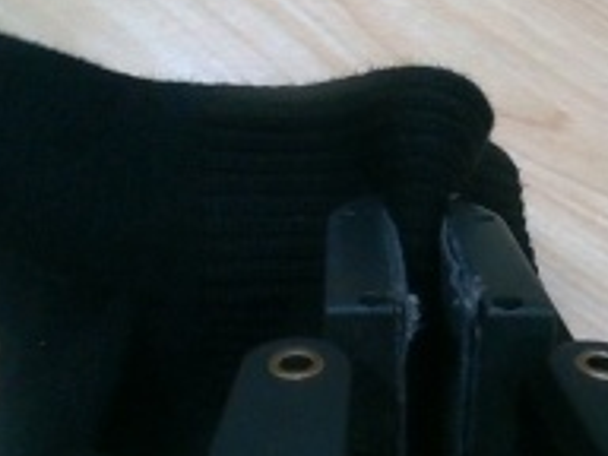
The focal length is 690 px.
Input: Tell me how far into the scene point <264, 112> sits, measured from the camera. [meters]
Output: 0.119 m
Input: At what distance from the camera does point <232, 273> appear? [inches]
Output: 4.4 in
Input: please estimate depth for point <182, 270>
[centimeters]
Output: 11.3 cm
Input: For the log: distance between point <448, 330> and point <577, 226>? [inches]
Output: 4.3 in
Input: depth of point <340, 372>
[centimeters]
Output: 7.1 cm
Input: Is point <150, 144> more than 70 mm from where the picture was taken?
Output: yes
